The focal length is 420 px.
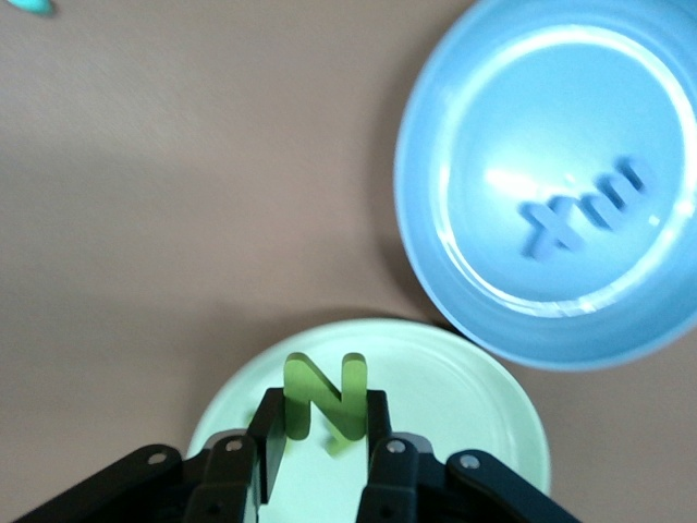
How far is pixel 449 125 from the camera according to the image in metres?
0.207

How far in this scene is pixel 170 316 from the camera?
22.6 cm

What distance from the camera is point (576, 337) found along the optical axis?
233 mm

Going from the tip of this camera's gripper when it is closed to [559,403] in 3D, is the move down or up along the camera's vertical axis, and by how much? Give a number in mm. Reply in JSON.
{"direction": "down", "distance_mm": 21}

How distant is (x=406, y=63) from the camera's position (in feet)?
0.698

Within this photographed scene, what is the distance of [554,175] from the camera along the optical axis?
0.222m

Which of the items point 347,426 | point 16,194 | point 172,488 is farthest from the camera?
point 16,194

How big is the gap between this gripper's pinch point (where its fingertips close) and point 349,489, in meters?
0.105

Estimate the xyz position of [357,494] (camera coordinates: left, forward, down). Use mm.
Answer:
(-3, 245, 133)

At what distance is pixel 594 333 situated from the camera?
233mm

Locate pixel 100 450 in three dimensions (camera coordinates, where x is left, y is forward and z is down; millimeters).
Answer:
(142, 237, 104)

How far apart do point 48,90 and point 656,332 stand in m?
0.335

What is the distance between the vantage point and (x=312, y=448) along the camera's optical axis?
237 mm

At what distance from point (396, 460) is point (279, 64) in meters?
0.186

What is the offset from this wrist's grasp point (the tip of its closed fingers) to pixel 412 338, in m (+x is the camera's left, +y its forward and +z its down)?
(-0.042, 0.055, -0.025)

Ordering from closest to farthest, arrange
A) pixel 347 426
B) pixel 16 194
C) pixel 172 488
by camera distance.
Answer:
pixel 172 488, pixel 347 426, pixel 16 194

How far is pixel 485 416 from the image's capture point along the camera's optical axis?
239 millimetres

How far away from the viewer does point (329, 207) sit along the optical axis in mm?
222

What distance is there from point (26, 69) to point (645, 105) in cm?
30.8

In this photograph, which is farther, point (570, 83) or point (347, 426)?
point (570, 83)

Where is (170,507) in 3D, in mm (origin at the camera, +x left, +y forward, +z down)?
(46, 105, 61)

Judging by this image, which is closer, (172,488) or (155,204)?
(172,488)

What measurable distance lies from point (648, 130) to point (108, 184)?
0.281m

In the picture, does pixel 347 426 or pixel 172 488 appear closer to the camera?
pixel 172 488

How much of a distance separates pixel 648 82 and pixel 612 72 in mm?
21

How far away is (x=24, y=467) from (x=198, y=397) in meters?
0.106

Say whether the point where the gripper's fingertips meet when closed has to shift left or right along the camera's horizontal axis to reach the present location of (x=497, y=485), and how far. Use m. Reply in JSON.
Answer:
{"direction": "right", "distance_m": 0.045}
